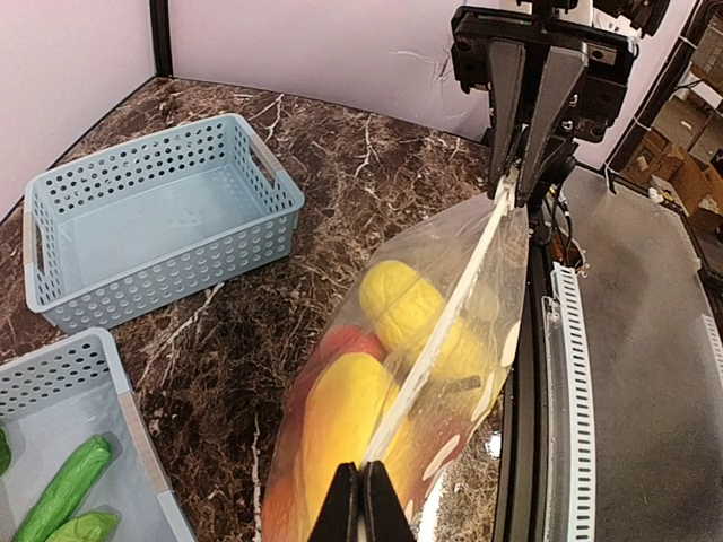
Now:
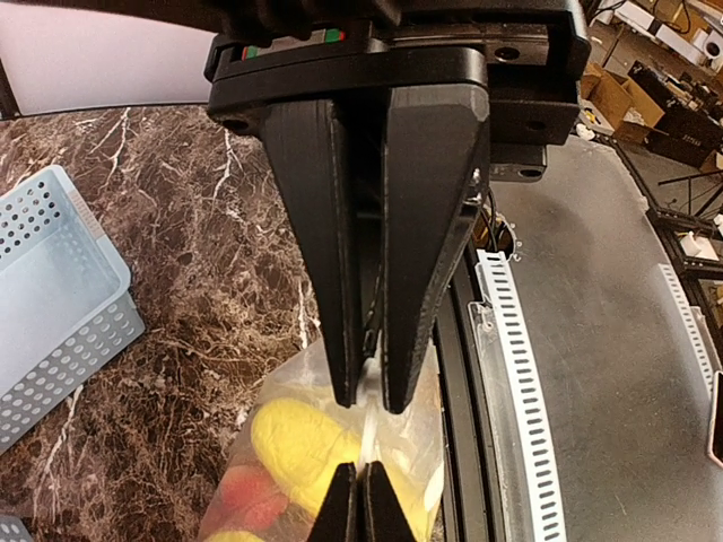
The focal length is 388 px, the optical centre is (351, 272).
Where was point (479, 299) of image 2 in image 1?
[551, 296]
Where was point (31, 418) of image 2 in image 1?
[171, 294]
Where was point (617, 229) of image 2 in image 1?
[670, 277]
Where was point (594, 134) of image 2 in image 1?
[663, 199]
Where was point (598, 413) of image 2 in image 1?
[633, 410]
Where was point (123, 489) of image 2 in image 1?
[241, 368]
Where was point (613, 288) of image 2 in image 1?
[659, 320]
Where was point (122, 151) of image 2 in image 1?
[277, 125]
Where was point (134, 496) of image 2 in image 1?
[250, 375]
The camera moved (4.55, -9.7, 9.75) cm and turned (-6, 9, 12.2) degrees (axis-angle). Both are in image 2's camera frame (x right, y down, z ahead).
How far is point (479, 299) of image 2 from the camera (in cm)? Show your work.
Same point in image 1: (551, 296)
Lens distortion: too large to triangulate
Estimated depth ≈ 40.7 cm
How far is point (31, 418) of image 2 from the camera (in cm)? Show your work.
Same point in image 1: (171, 294)
Lens distortion: too large to triangulate
Estimated depth ≈ 24.2 cm
